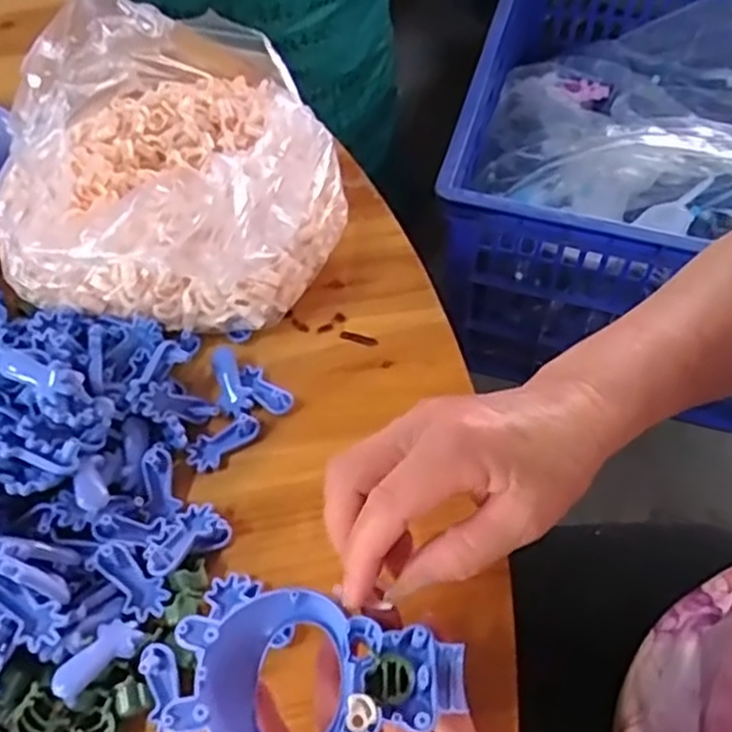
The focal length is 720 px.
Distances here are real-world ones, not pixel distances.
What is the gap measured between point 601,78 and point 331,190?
931mm

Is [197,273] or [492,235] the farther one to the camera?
[492,235]

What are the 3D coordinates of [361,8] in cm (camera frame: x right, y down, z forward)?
(-0.7, -50.1, 101.4)

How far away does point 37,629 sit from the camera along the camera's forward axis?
30.9cm

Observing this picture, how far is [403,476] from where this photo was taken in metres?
0.269

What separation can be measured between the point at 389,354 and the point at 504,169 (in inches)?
29.80

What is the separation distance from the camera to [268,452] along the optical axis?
1.248 feet

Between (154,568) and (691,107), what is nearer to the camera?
(154,568)

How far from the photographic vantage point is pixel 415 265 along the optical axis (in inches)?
17.27

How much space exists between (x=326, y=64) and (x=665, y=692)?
876mm

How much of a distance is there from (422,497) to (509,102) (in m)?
1.010

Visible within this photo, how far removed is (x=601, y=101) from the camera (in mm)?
1151

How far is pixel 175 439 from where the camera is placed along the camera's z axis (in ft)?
1.238

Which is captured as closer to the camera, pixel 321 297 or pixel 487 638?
pixel 487 638

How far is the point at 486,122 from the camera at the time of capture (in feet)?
3.761

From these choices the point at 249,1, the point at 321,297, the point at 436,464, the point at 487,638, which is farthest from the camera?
the point at 249,1

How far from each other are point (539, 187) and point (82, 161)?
759 mm

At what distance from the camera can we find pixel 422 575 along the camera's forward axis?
0.896ft

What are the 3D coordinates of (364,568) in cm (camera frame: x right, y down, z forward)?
(-0.1, 7.4, 26.6)

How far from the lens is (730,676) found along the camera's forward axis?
34.4 centimetres

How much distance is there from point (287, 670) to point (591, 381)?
186 mm

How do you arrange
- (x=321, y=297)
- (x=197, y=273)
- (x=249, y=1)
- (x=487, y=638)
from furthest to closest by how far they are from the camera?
(x=249, y=1), (x=321, y=297), (x=197, y=273), (x=487, y=638)

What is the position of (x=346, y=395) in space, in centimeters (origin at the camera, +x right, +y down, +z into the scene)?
(-1.1, 1.6, 39.7)
